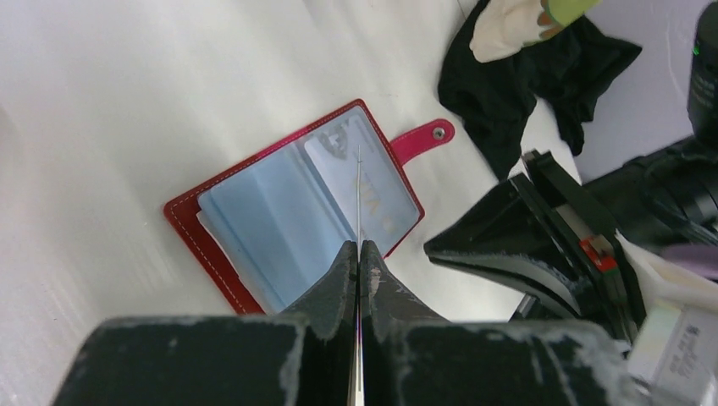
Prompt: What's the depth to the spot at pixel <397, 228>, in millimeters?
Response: 257 mm

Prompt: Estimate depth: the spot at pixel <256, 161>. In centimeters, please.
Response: 20.6 cm

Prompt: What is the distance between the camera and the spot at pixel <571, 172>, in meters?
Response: 0.533 m

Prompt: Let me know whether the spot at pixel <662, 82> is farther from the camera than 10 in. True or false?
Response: true

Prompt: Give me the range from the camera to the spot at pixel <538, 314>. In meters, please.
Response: 0.366 m

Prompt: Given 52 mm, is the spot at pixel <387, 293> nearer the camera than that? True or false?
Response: false

